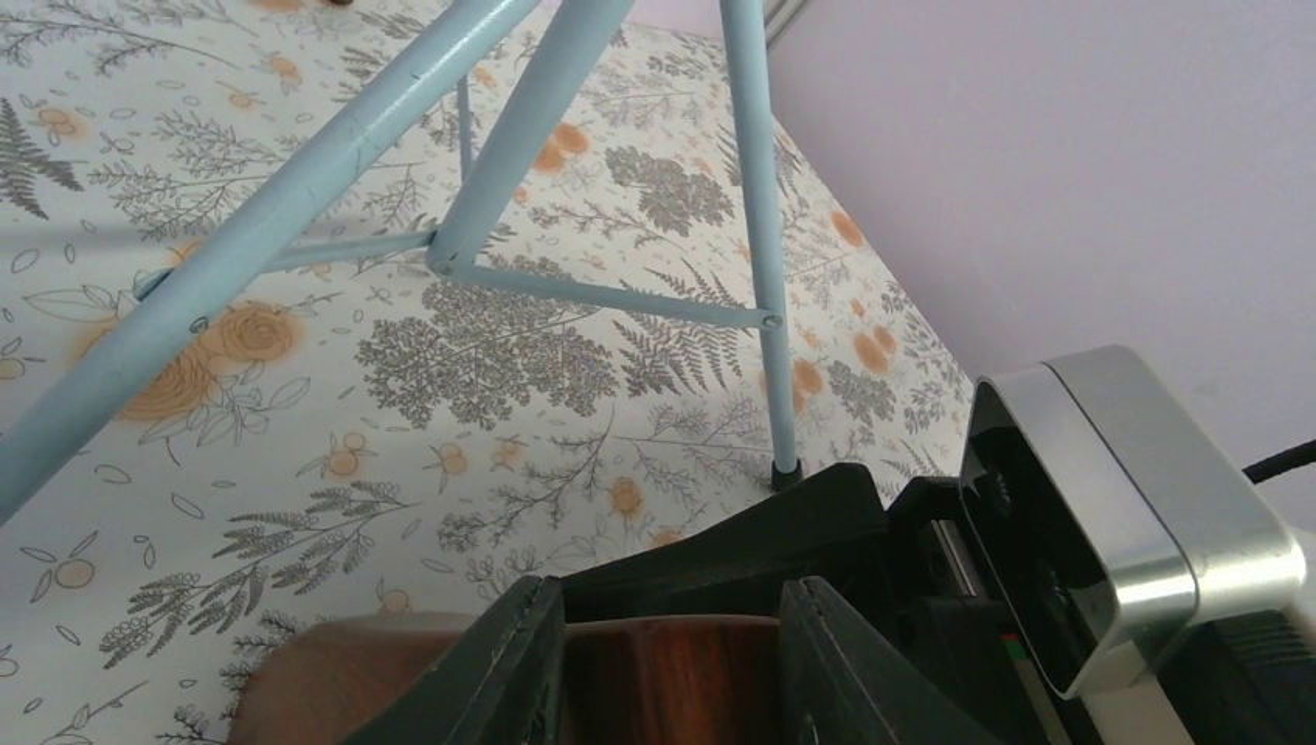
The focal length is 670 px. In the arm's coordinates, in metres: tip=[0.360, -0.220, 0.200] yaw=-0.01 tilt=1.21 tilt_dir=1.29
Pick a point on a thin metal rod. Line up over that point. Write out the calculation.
Thin metal rod: pixel (124, 360)
Going straight down, the gripper lands at: (661, 619)
Offset right in the picture ~ -0.092 m
Offset up in the picture ~ 0.063 m
Picture right, in the arm's axes = (cos(yaw), sin(yaw)) = (cos(-0.01), sin(-0.01)) = (1.000, -0.010)
Picture up, in the arm's axes = (-sin(yaw), cos(yaw)) = (0.010, 1.000)
Move = offset right * picture right + offset up * picture up = -0.092 * (1.000, -0.010) + 0.063 * (0.010, 1.000) = (-0.091, 0.064) m
Goal = tip + move = (0.360, -0.220) + (-0.091, 0.064) = (0.269, -0.156) m
Length of the move = sqrt((-0.091)**2 + 0.064**2) = 0.111 m
Lined up already (within 0.02 m)? 0.111 >= 0.02, so no
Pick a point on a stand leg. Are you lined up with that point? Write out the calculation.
Stand leg: pixel (761, 200)
Going straight down, the gripper lands at: (661, 619)
Offset right in the picture ~ 0.066 m
Offset up in the picture ~ 0.182 m
Picture right, in the arm's axes = (cos(yaw), sin(yaw)) = (cos(-0.01), sin(-0.01)) = (1.000, -0.010)
Picture up, in the arm's axes = (-sin(yaw), cos(yaw)) = (0.010, 1.000)
Move = offset right * picture right + offset up * picture up = 0.066 * (1.000, -0.010) + 0.182 * (0.010, 1.000) = (0.068, 0.181) m
Goal = tip + move = (0.360, -0.220) + (0.068, 0.181) = (0.428, -0.039) m
Length of the move = sqrt(0.068**2 + 0.181**2) = 0.193 m
Lined up (within 0.02 m)? 0.193 >= 0.02, so no
